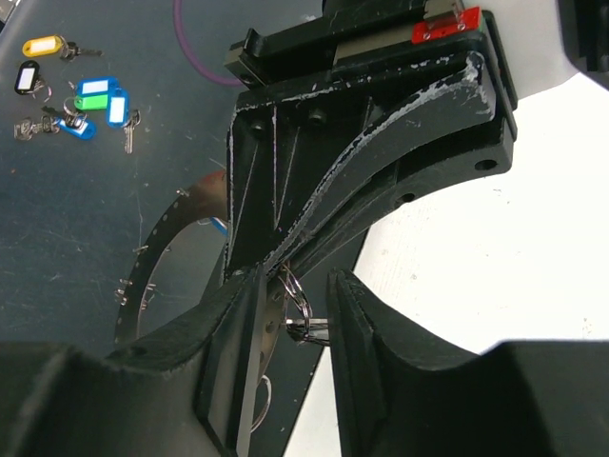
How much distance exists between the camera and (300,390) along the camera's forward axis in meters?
0.395

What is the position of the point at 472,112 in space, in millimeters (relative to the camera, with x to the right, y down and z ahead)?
(50, -35, 124)

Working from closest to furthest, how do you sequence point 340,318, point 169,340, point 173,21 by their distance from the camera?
point 169,340 < point 340,318 < point 173,21

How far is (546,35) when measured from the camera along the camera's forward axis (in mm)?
125

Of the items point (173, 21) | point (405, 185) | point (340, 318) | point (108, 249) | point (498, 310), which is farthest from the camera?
point (173, 21)

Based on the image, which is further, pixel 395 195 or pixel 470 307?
pixel 470 307

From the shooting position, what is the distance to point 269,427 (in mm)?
389

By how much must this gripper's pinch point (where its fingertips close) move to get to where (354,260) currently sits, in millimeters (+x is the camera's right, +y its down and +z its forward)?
(54, 14, 268)

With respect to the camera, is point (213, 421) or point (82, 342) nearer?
point (213, 421)

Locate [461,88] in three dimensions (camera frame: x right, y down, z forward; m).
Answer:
(0.044, -0.040, 0.116)

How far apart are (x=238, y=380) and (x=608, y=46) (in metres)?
0.136

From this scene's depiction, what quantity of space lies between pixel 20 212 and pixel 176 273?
19.6cm

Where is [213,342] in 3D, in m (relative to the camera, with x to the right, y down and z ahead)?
(-0.019, 0.023, 0.085)

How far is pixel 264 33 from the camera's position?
47.6cm

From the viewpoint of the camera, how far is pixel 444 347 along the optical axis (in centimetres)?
8.0

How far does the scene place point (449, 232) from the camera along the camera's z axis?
1.369ft

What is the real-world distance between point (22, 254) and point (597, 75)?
51.2 centimetres

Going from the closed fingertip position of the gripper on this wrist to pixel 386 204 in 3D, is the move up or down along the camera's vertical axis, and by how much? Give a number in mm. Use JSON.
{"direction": "up", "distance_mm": 27}

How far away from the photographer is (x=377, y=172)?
0.153 m

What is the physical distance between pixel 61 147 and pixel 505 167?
1.563ft

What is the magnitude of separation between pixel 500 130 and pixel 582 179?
1.174 ft

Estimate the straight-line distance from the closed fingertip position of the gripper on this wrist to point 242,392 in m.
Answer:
0.047

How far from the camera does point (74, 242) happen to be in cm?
44.1

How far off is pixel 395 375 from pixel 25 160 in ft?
1.742

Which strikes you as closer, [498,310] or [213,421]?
[213,421]

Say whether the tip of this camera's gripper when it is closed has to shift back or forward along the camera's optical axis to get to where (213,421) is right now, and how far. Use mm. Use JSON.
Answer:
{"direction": "back", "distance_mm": 66}

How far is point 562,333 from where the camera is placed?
39.0 centimetres
